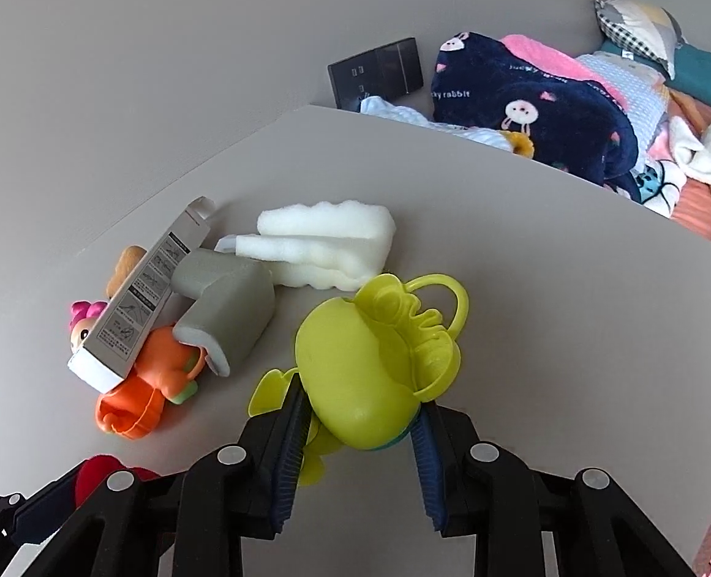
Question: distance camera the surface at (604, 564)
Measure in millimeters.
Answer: Approximately 40 mm.

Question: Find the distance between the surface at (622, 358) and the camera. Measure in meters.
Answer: Approximately 0.145 m.

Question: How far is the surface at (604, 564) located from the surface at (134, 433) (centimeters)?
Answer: Approximately 19.2 cm.

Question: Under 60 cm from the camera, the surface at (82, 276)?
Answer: Yep.

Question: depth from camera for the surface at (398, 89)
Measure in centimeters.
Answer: Approximately 50.3 cm.

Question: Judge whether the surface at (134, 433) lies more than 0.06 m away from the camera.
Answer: Yep.

